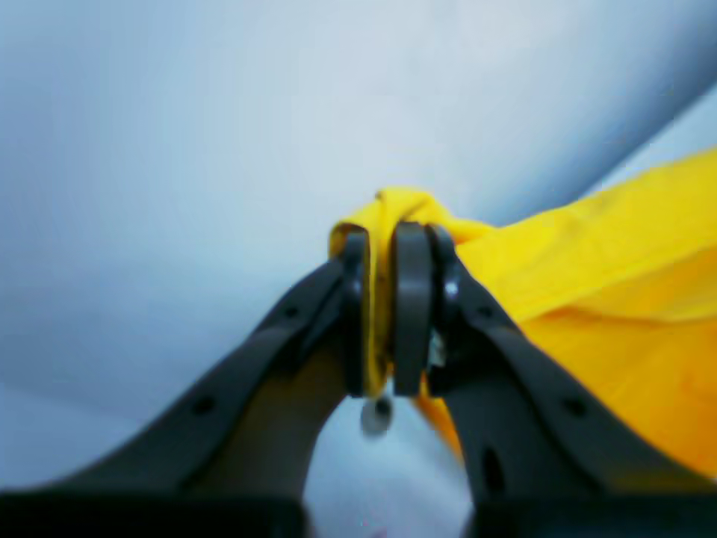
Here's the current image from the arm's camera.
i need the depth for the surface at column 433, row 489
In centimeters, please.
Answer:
50.5 cm
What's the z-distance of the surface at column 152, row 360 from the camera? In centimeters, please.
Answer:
68.9 cm
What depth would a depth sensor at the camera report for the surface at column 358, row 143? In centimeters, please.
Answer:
54.6 cm
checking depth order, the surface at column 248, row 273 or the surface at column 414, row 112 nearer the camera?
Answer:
The surface at column 414, row 112
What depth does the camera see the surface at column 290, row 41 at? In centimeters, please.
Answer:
47.6 cm
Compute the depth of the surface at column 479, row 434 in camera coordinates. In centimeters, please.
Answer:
8.1 cm
